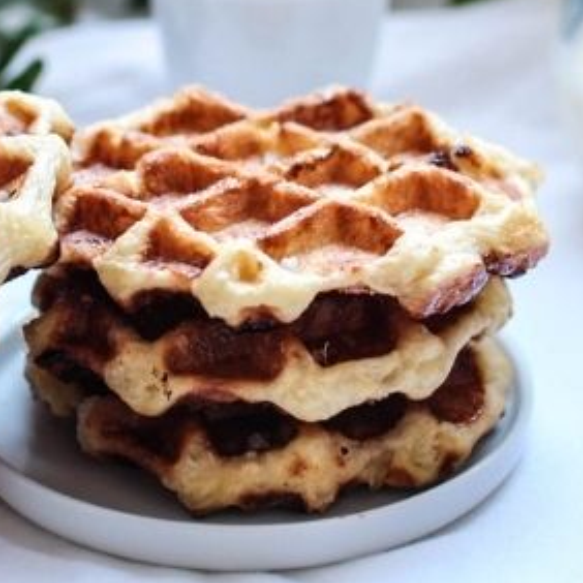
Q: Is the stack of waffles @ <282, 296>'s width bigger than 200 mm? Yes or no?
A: No
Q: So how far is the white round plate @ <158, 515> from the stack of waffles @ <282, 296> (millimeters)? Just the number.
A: 71
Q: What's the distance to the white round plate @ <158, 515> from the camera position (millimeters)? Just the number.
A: 665
